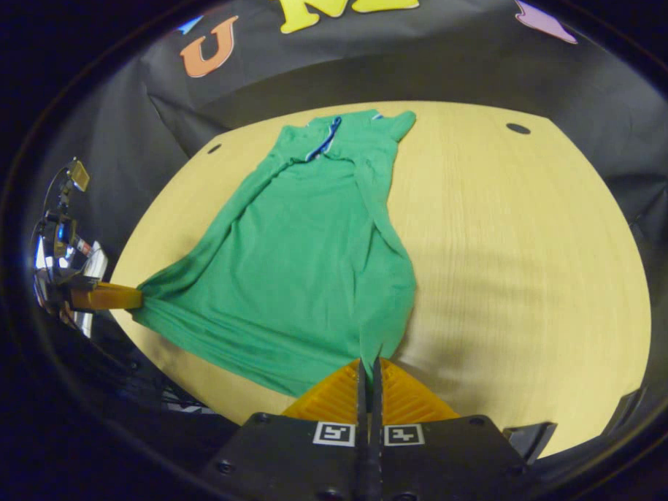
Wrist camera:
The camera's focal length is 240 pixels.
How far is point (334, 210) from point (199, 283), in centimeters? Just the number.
20.8
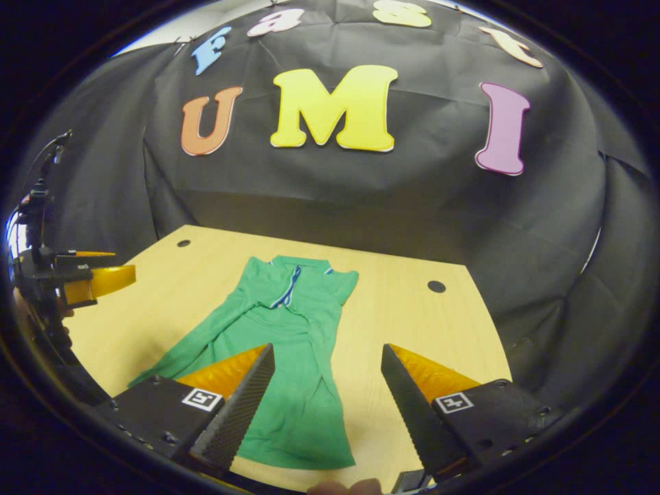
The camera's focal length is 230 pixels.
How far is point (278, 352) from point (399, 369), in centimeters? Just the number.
28.7
